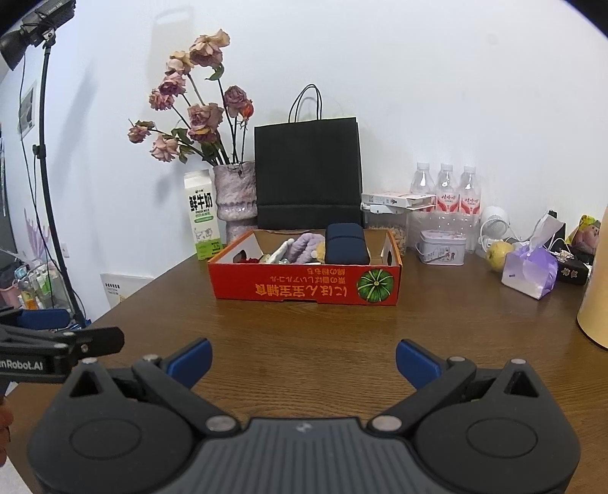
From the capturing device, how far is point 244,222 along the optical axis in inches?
28.10

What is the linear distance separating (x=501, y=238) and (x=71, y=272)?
78.54 inches

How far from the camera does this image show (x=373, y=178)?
2.258 ft

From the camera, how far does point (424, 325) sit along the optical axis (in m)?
0.388

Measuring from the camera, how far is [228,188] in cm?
66.8

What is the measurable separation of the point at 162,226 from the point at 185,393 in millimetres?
1013

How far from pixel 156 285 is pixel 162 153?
1.025ft

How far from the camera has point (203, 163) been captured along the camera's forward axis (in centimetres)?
79.4

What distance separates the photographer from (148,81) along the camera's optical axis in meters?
0.716

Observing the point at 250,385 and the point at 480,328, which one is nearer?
the point at 250,385

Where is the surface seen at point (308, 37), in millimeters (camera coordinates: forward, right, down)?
(565, 8, -643)

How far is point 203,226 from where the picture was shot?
0.696 meters

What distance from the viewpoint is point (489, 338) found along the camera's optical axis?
33.5 centimetres

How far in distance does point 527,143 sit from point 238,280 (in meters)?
0.795

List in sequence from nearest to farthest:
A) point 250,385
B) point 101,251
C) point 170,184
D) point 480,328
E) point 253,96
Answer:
1. point 250,385
2. point 480,328
3. point 253,96
4. point 170,184
5. point 101,251

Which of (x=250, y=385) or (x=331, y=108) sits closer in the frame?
(x=250, y=385)

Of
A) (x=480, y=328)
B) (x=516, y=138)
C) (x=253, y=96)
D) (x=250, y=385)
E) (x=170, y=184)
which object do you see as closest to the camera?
(x=250, y=385)

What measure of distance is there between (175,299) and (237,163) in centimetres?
35.9

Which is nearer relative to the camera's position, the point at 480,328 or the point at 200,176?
the point at 480,328

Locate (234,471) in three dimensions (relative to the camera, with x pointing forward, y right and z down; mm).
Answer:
(41, -13, 36)

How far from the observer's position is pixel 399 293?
1.586 ft

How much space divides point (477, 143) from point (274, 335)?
667 mm

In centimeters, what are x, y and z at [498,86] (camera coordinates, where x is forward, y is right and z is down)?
(48.1, 50.5, -49.0)
